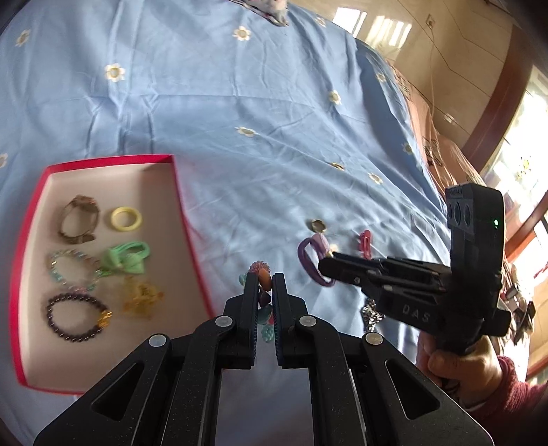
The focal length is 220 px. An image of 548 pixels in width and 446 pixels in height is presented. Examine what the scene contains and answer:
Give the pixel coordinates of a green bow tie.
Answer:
(128, 260)

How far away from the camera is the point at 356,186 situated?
1.360 feet

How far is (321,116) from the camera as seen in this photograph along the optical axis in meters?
0.55

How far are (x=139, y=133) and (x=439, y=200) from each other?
90.6cm

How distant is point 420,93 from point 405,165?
3.032 ft

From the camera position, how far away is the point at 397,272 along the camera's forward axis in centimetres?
17.6

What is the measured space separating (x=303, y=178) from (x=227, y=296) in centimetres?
23.8

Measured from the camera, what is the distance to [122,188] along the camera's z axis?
236 millimetres

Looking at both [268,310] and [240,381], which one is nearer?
[268,310]

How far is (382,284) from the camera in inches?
5.43

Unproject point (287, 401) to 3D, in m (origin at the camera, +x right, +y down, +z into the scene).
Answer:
(0.015, 0.160, 0.145)

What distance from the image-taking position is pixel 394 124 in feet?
2.04

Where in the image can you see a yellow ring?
(125, 219)

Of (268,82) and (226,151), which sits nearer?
(226,151)

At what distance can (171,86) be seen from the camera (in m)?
0.36

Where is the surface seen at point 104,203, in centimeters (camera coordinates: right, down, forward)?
(-21.4, -2.6, 21.2)

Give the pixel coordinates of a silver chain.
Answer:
(372, 311)

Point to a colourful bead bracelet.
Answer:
[264, 279]

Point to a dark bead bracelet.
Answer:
[75,318]

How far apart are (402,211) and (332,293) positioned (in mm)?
303

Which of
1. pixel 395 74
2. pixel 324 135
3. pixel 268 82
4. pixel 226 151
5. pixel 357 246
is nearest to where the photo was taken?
pixel 357 246

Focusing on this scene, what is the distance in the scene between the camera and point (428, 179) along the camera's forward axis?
62.0 cm

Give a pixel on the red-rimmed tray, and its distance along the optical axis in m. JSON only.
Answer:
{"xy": [176, 190], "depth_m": 0.254}
